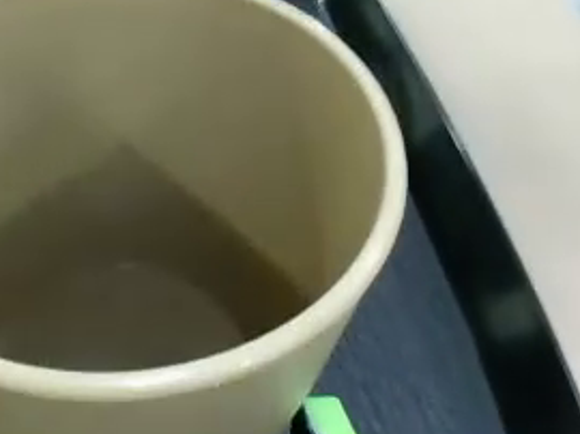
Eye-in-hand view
Q: The spot at (282,402) is less than 20 centimeters from camera, true?
A: Yes.
Q: How long would a straight line from the spot at (222,415) to the spot at (392,265) be?
A: Around 23.1 centimeters.
Q: Is the spot at (392,265) more distant from the camera than 13 centimeters?
A: Yes.
Q: The spot at (454,432) is how far from the camera?
A: Around 27.0 centimeters.
Q: Kindly provide the distance between the spot at (243,383) and the spot at (566,340).
A: Around 25.5 centimeters.
Q: From where the camera sits, does the spot at (222,415) lie nearer than the spot at (566,340)?
A: Yes.
